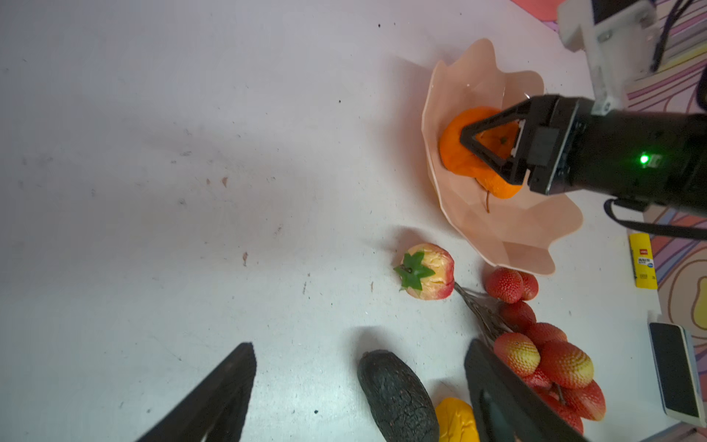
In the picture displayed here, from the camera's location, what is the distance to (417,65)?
32.8cm

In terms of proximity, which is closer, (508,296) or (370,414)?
(370,414)

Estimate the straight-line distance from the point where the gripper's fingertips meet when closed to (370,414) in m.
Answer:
0.183

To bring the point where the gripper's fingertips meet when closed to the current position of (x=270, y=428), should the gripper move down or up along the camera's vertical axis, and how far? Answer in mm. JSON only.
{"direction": "down", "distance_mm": 106}

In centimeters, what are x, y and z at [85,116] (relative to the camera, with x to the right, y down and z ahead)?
(-19.8, -6.8, 18.1)

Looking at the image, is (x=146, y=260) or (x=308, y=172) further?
(x=308, y=172)

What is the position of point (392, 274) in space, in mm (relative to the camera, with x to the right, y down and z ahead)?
(40, 57, 263)

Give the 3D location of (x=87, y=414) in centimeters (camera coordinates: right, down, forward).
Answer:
(-17.1, 11.8, 15.8)

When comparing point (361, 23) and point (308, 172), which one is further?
point (361, 23)

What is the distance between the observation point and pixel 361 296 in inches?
9.64

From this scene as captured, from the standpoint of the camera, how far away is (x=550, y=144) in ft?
0.612

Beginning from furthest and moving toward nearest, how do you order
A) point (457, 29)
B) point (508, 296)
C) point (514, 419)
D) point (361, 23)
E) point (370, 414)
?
1. point (457, 29)
2. point (361, 23)
3. point (508, 296)
4. point (370, 414)
5. point (514, 419)

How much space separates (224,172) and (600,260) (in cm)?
59.7

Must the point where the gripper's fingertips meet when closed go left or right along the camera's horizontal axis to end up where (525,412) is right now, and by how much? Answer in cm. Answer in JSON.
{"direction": "right", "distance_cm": 4.4}

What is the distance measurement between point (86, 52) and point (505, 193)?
0.410 meters

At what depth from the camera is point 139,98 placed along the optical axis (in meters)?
0.196

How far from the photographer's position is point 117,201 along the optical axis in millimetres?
181

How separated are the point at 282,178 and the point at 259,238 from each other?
0.057m

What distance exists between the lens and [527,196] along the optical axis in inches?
13.14

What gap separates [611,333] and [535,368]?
1.001 feet

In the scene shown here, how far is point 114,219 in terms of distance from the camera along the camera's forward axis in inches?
7.02

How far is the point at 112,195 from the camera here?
0.180 metres

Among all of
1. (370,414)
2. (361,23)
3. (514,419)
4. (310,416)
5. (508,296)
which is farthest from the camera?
(361,23)

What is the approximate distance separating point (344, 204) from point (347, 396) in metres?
0.167

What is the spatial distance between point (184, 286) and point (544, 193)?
28.6cm

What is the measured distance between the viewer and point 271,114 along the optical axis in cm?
23.8

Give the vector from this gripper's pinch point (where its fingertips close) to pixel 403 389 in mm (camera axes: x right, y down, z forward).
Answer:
(40, 80, 108)
